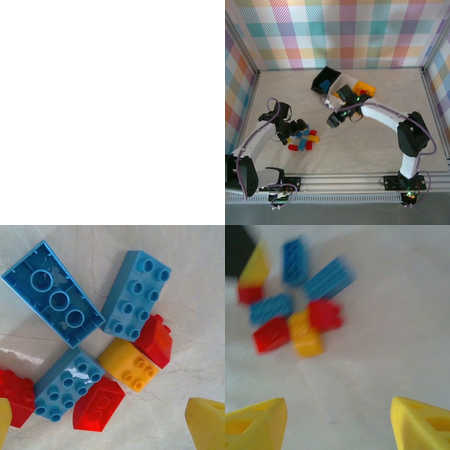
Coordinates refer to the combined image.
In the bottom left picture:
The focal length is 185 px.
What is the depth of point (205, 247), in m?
0.162
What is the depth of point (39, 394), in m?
0.144
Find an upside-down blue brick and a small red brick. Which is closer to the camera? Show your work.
Upside-down blue brick: pixel (53, 293), depth ≈ 11.2 cm
Small red brick: pixel (99, 406), depth ≈ 16.7 cm
Compare the depths: 11.2 < 16.7
Closer: upside-down blue brick
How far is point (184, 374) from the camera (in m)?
0.226
